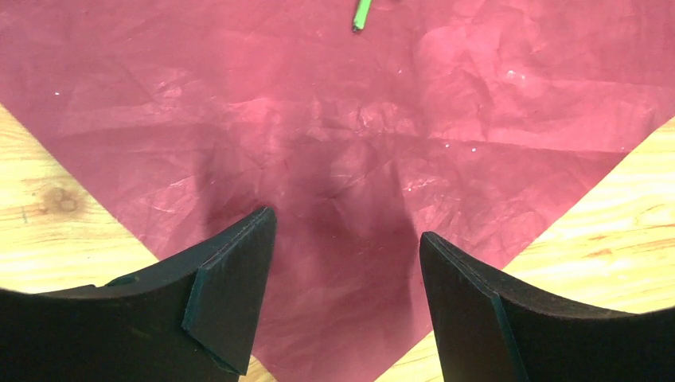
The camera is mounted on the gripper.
- viewer distance to the surface at (99, 270): 0.142 m
- viewer distance to the surface at (305, 173): 0.152 m
- the surface at (306, 340) depth from viewpoint: 0.157 m
- depth of the surface at (64, 25): 0.134 m
